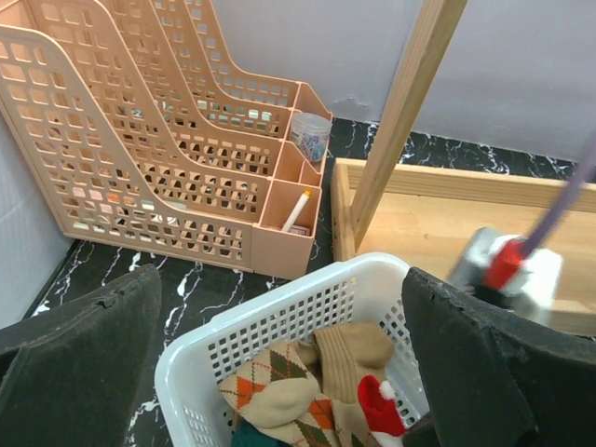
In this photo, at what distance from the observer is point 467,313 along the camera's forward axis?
9.8 cm

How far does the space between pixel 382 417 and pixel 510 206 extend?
461 millimetres

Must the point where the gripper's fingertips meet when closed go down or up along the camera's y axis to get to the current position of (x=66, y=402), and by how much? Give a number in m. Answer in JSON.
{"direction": "down", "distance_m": 0.019}

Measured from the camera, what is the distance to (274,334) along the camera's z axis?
393mm

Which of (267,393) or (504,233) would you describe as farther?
(504,233)

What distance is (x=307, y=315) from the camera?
0.40 meters

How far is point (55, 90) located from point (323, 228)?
0.36m

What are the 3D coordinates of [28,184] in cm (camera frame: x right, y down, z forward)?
(-30.5, -4.4, 44.4)

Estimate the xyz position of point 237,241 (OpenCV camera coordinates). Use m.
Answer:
(-0.073, 0.022, 0.482)

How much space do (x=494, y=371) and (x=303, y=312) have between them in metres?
0.32

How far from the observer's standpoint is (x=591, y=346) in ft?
0.25

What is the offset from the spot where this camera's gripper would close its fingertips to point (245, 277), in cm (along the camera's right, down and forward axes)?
(-6.0, 4.9, 35.5)

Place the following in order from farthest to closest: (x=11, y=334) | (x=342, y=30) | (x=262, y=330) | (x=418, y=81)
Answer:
(x=342, y=30) → (x=262, y=330) → (x=418, y=81) → (x=11, y=334)

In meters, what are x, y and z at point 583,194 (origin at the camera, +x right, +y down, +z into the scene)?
(0.443, -0.046, 0.631)

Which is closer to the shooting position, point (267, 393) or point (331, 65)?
point (267, 393)

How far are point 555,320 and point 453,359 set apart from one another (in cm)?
46.4

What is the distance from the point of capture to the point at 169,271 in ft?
1.63

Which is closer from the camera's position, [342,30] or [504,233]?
[504,233]

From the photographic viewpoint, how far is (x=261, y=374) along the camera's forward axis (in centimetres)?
35.9

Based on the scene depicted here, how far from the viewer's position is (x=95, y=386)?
0.10 m

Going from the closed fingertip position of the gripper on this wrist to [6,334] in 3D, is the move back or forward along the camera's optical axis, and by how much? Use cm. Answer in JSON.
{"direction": "back", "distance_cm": 6.7}

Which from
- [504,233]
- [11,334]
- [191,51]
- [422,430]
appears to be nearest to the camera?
[11,334]

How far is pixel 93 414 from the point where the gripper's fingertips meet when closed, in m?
0.07

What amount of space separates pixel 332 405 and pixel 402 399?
9.7 centimetres

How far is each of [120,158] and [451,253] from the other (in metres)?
0.44

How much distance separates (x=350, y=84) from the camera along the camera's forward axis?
2.372ft

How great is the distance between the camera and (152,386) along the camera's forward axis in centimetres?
40.7
